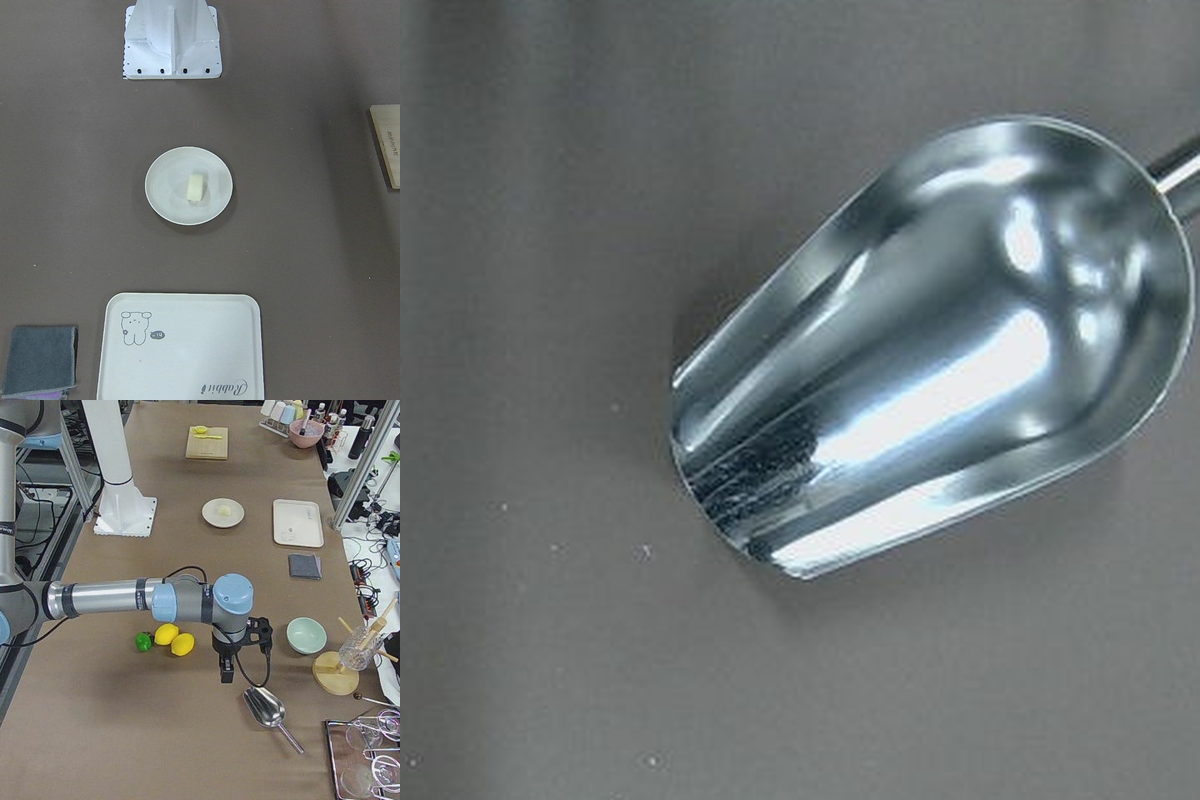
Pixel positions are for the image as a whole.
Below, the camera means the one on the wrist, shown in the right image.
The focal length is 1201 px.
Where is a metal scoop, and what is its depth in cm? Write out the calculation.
Position in the image: (944, 349)
Edges: (981, 123), (1179, 367)
Apparent span = sqrt((1179 - 981)^2 + (367 - 123)^2) = 314 px
Actual span ≈ 8.4 cm
Depth = focal length * actual span / apparent span = 1201 * 8.4 / 314 = 32.1 cm
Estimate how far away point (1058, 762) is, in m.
0.358
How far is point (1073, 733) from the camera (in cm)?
35.8
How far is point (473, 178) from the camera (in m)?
0.351
